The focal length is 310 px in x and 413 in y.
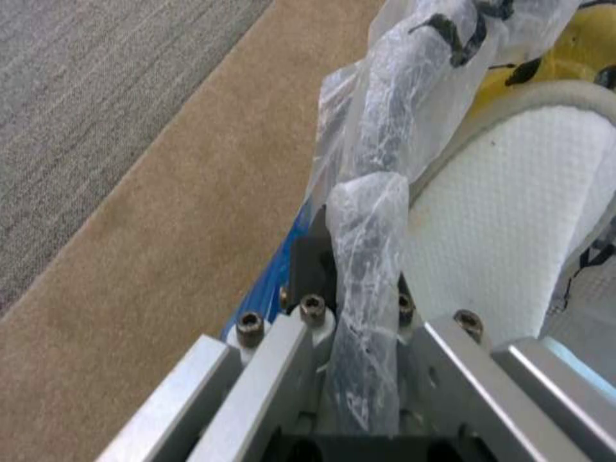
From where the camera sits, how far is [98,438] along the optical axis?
333 millimetres

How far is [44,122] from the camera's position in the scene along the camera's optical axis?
0.490 metres

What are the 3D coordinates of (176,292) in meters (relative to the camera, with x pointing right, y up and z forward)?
(-0.167, -0.062, 0.402)

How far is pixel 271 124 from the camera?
0.529 meters

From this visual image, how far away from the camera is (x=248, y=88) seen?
21.96 inches

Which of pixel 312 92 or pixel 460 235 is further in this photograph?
pixel 312 92

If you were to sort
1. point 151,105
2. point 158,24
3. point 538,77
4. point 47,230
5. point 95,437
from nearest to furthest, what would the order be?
1. point 538,77
2. point 95,437
3. point 47,230
4. point 151,105
5. point 158,24

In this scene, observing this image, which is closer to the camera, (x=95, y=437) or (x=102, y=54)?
(x=95, y=437)

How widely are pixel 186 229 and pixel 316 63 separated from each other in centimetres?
34.5

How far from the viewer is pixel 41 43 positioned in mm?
555

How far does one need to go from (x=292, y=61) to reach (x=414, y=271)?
0.517 meters

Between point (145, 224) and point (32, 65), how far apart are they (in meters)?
0.333

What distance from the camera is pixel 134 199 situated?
447 mm

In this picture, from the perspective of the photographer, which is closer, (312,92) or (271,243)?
(271,243)

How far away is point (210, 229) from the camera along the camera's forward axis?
441mm

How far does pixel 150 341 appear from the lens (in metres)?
0.376

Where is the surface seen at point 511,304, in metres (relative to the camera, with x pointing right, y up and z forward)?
(0.094, -0.026, 0.143)

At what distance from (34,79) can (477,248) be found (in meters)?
0.680

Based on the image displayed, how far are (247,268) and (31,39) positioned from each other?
518 millimetres

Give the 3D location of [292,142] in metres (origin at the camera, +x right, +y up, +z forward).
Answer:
(-0.024, 0.106, 0.519)

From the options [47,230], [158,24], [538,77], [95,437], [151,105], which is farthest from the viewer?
[158,24]

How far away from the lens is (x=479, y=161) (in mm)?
140

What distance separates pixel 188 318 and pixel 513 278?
0.354m
